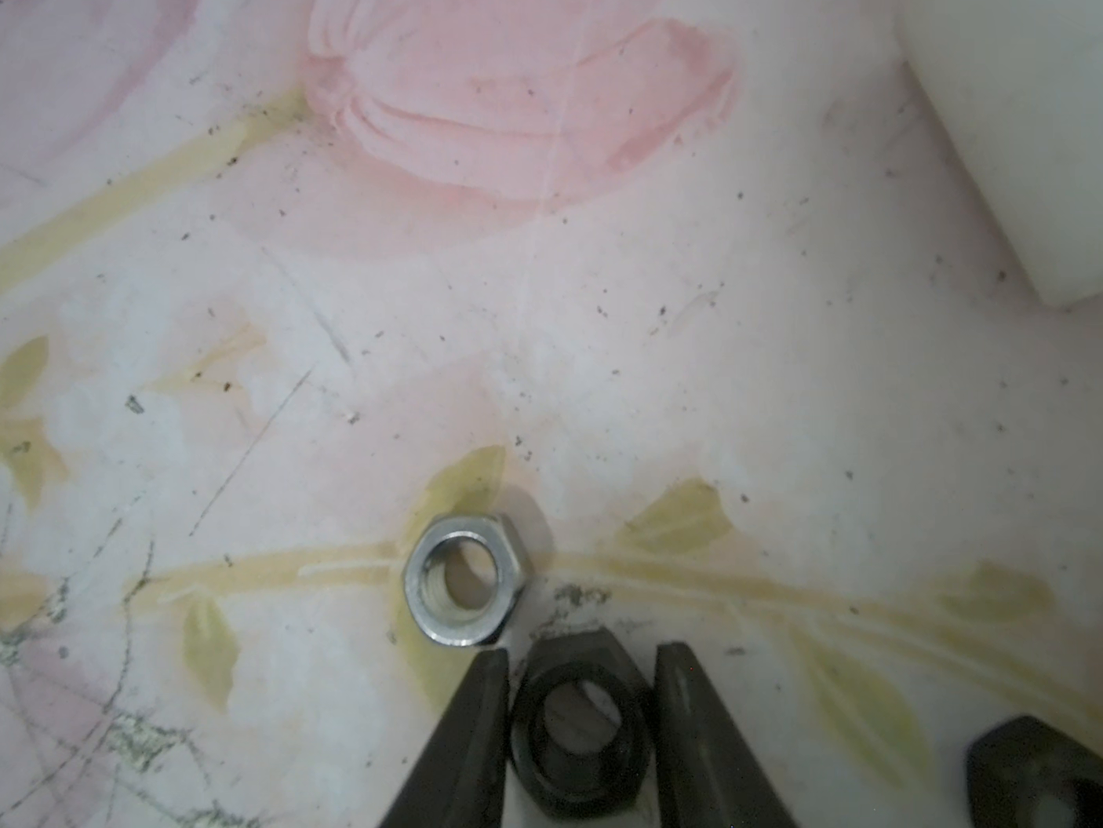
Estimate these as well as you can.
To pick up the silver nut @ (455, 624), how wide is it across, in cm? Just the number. 2.3
